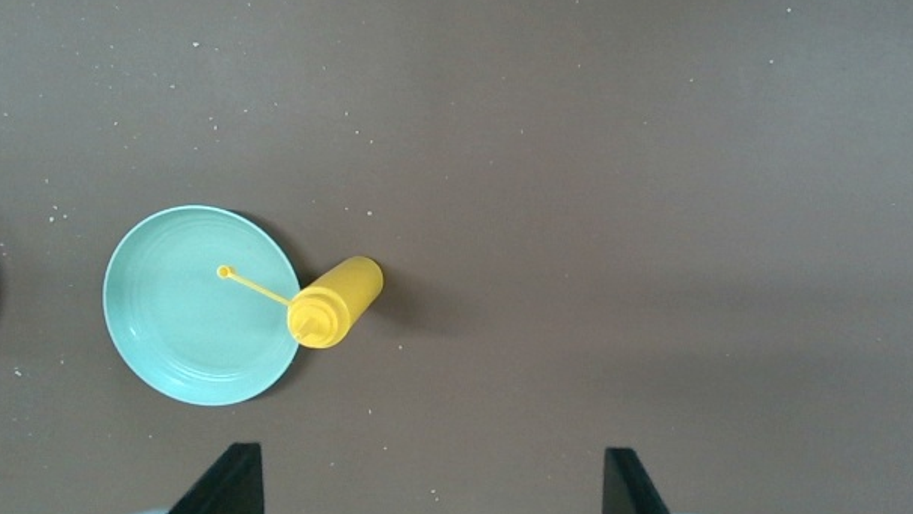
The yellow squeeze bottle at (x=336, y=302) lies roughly 29 cm from the fingertips.
